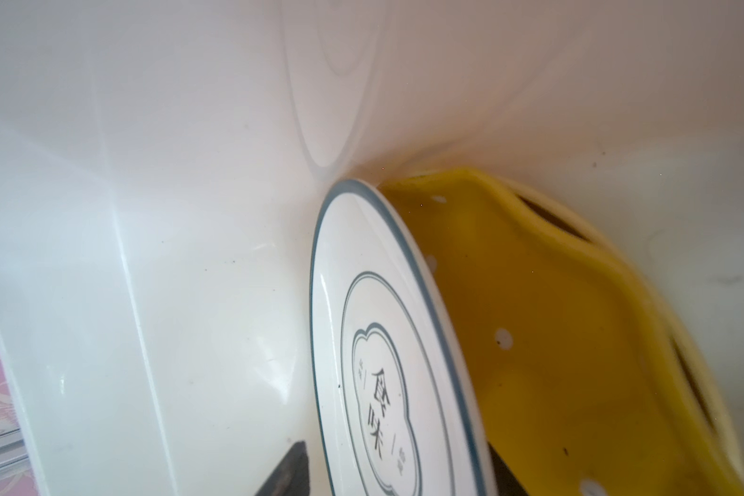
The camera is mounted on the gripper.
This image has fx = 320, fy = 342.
Measured left/right from the fingertips, the smaller white plate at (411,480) sits 0.3 inches right.
In camera coordinates, the smaller white plate has a depth of 4.1 inches.
